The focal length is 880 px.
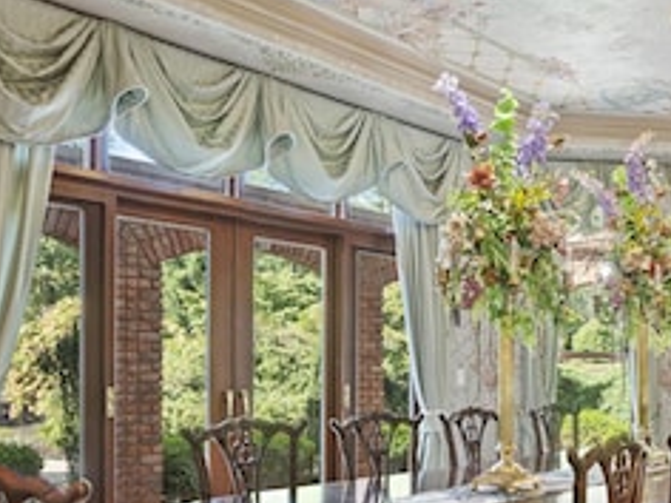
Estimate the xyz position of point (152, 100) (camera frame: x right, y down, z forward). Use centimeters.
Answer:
(-76, -63, 422)

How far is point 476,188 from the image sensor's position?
271 cm

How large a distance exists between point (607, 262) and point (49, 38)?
2.40 m

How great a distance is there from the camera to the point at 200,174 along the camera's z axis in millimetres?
4454

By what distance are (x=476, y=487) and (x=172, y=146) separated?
7.30ft

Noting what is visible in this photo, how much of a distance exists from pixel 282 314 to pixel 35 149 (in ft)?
5.54

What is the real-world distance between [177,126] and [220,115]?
271mm

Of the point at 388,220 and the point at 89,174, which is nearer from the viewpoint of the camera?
the point at 89,174

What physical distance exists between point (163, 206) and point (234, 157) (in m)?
0.44

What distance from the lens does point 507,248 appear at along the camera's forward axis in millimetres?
2676

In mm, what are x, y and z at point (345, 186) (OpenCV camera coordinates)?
(82, -344, 5036)

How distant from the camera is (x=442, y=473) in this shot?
353 cm

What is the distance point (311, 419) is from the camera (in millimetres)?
5288

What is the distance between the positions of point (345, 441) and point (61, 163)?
1815 millimetres

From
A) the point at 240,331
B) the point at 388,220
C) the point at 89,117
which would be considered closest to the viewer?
the point at 89,117

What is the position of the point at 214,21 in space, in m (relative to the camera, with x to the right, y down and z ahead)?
(-0.47, -0.96, 4.11)

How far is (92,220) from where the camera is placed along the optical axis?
444cm

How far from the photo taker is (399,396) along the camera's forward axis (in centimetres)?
569

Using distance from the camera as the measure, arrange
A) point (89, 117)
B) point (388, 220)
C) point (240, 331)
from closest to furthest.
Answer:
point (89, 117), point (240, 331), point (388, 220)

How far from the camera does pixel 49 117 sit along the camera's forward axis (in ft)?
12.8

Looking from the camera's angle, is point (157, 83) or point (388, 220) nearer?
point (157, 83)

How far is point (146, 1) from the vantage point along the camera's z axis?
3.91 m

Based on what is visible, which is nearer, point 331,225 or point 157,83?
point 157,83
